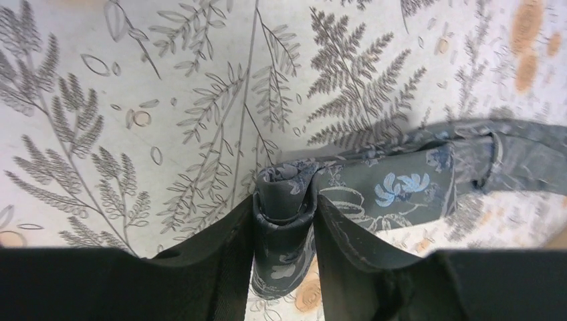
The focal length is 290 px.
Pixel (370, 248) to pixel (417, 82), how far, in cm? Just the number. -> 14.1
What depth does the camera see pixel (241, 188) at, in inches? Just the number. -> 5.8
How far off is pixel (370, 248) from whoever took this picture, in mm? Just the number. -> 77
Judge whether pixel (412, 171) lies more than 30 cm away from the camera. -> no
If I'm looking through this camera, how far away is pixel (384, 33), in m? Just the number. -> 0.156
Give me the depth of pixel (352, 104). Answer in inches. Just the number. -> 6.4
